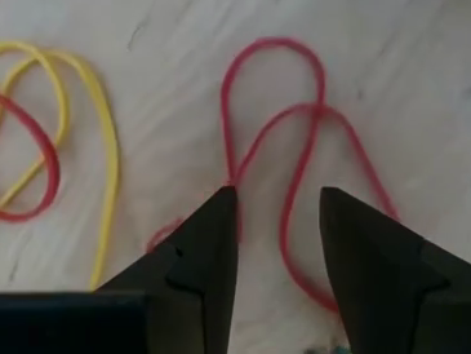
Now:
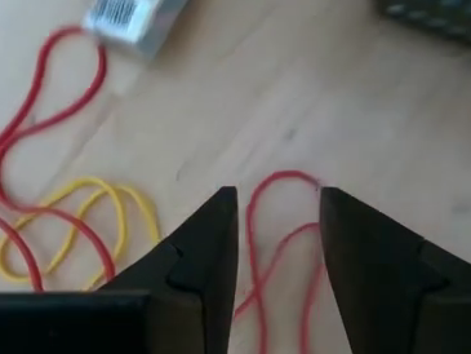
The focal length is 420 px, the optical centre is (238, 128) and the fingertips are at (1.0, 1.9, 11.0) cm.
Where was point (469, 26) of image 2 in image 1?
out of view
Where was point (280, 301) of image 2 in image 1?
[259, 192]
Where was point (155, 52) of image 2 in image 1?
out of view
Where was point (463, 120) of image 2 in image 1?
out of view
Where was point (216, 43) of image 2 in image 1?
out of view
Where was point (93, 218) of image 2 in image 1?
[23, 95]
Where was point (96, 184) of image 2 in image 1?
[21, 50]
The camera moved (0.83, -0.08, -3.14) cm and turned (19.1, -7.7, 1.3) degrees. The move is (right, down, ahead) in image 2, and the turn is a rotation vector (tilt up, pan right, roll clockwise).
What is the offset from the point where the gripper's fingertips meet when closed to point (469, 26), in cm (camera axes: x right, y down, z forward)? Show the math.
Match in image 1: out of view, so can't triangulate
Estimated depth ≈ 12.9 cm
Right of the camera = (x - centre x) * depth / focal length = (469 - 238) * 12.9 / 420 = 7.1 cm
Down from the camera = (y - centre y) * depth / focal length = (26 - 128) * 12.9 / 420 = -3.1 cm
Offset = (right, down, depth) - fingertips = (7.1, -3.1, 12.9) - (1.0, 1.9, 11.0) = (6.1, -5.0, 1.9) cm
Between the fingers? no
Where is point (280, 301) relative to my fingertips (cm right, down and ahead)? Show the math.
Match in image 1: (259, 192)
Lens distortion: small
Corrected for the turn = (259, 192) rotated by (-19.1, 7.7, -1.3) degrees = (326, 351)
Shift in y = 351 - 301 = 50 px
Pixels from centre = 351 - 128 = 223 px
Depth = (focal length * move down - pixels from centre * move ahead) / shift = (420 * (-0.08) - 223 * (-3.14)) / 50 = (-33.6 - (-700.22)) / 50 = 666.62 / 50 = 13.3 cm
Right of the camera = (x - centre x) * depth / focal length = (280 - 238) * 13.3 / 420 = 1.3 cm
Down from the camera = (y - centre y) * depth / focal length = (301 - 128) * 13.3 / 420 = 5.5 cm
Offset = (right, down, depth) - fingertips = (1.3, 5.5, 13.3) - (1.0, 1.9, 11.0) = (0.3, 3.6, 2.3) cm
Between the fingers? no
